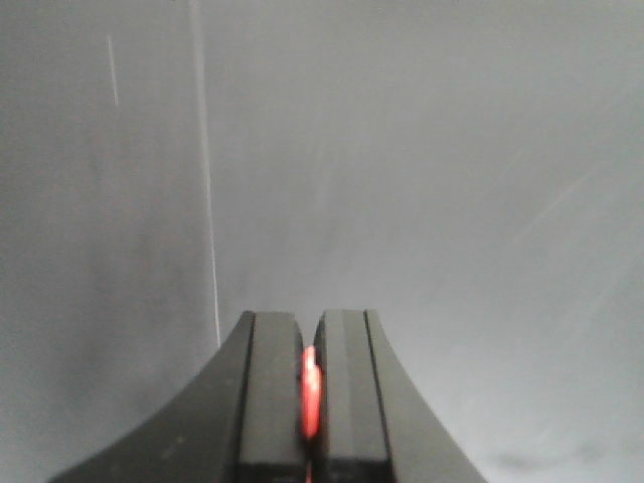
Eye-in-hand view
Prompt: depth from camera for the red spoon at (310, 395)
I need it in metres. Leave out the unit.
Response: 0.082

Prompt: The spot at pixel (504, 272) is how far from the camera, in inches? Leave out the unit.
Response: 11.2

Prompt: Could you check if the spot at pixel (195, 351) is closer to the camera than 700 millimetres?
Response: Yep.

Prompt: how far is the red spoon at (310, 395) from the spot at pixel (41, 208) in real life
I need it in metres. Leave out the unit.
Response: 0.248

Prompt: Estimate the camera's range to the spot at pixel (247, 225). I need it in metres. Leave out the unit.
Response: 0.280

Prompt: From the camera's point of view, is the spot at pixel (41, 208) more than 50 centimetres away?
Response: Nope.

